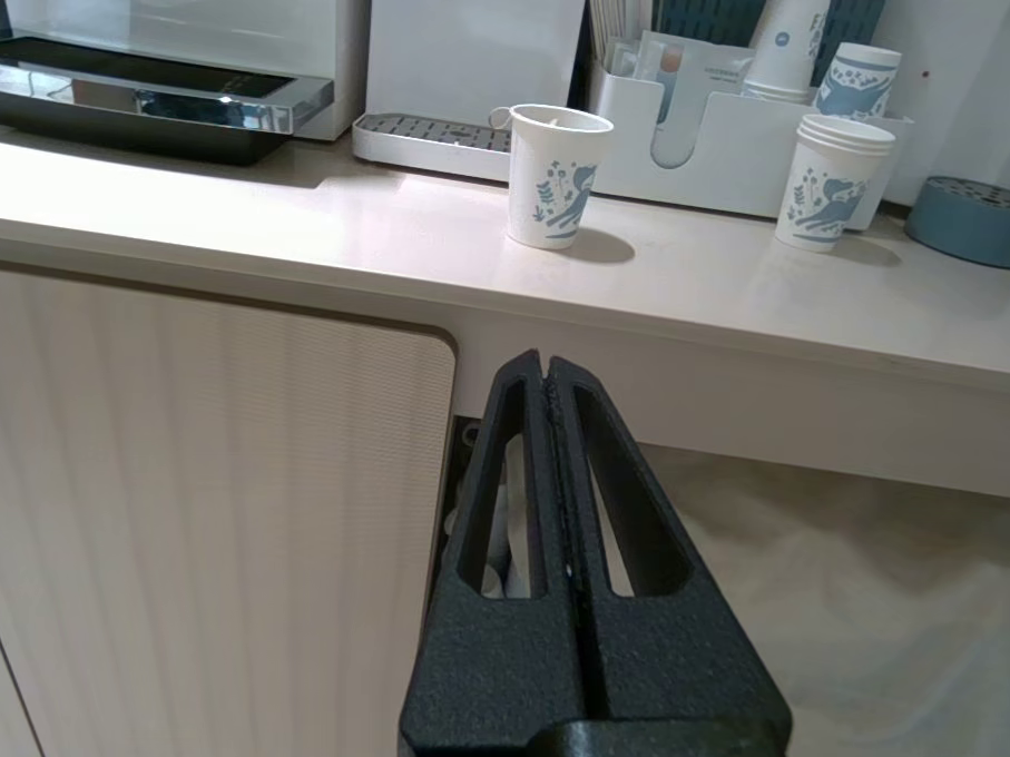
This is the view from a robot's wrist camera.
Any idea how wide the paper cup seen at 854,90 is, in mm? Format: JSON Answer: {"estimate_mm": 57}
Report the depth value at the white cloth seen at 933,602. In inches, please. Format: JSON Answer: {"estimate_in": 29.2}
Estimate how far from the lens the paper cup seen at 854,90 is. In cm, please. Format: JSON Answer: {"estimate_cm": 63.1}
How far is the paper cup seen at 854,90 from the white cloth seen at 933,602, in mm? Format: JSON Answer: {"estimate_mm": 507}
